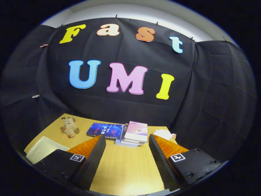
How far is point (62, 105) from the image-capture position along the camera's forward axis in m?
0.871

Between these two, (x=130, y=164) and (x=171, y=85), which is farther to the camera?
(x=171, y=85)

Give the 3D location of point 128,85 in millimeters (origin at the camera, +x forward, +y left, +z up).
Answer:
(835, 19, 137)

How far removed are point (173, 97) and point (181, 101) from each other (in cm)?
15.2

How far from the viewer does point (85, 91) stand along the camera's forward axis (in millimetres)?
806

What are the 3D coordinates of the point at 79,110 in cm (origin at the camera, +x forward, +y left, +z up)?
(86.2, 56.5, -14.8)

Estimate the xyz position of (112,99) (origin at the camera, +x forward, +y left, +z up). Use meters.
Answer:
(0.850, 0.172, -0.022)

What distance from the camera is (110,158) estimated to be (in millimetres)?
402

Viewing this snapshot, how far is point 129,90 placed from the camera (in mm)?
853

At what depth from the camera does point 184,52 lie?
2.595 ft

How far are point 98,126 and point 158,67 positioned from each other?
839 millimetres

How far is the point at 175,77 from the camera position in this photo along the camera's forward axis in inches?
34.52

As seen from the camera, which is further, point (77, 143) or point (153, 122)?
point (153, 122)

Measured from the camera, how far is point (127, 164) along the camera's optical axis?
1.211 feet

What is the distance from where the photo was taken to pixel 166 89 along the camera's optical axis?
907 millimetres

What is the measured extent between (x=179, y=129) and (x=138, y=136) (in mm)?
761

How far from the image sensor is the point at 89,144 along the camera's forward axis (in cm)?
10.1

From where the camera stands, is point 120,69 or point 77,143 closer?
point 77,143

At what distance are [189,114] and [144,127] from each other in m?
0.673

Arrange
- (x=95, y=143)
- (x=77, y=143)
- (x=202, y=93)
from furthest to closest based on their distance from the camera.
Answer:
(x=202, y=93), (x=77, y=143), (x=95, y=143)

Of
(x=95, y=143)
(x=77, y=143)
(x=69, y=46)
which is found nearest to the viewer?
(x=95, y=143)

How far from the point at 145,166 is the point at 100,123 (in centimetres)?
60.5

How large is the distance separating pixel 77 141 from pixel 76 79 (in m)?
0.652
